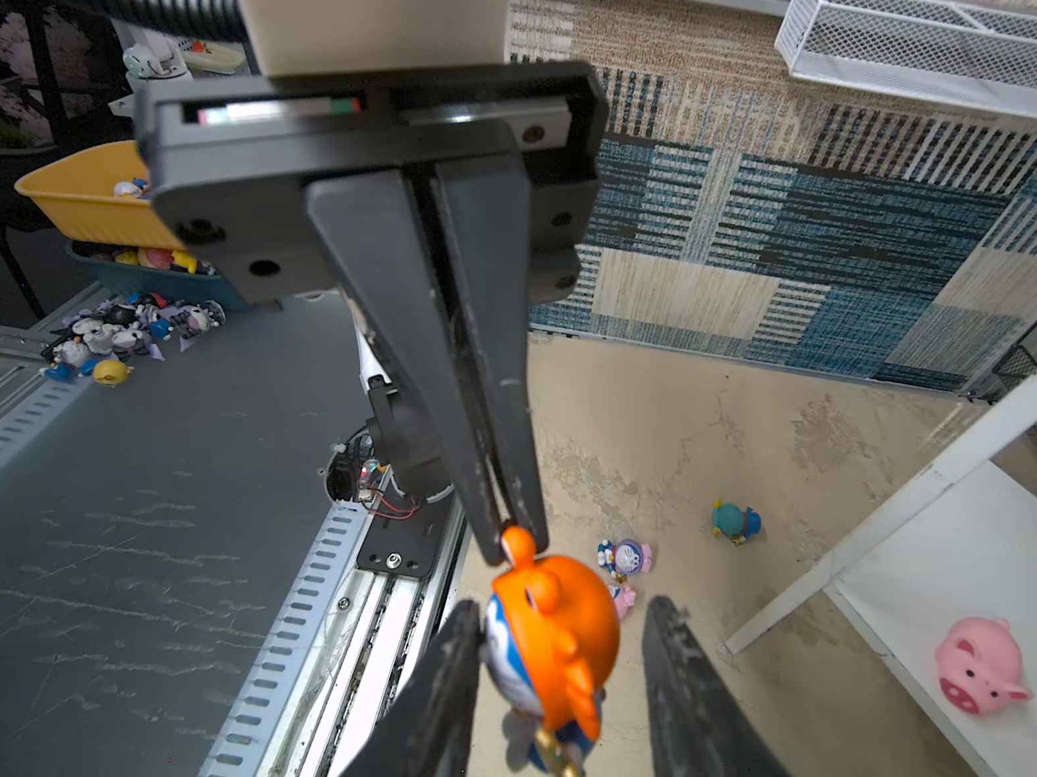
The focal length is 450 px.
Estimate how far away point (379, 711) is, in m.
0.351
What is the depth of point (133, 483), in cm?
44.6
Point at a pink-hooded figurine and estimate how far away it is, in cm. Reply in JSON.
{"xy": [979, 654], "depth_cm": 23.2}
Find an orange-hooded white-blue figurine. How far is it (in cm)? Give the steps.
Position in the image: (551, 623)
Edges: (486, 641), (612, 668)
Size in the image = √((612 - 486)² + (668 - 641)²) = 129 px
Real size ≈ 2.4 cm
Distance = focal length × real size / size in the image = 450 × 2.4 / 129 = 8.4 cm
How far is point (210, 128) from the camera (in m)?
0.086
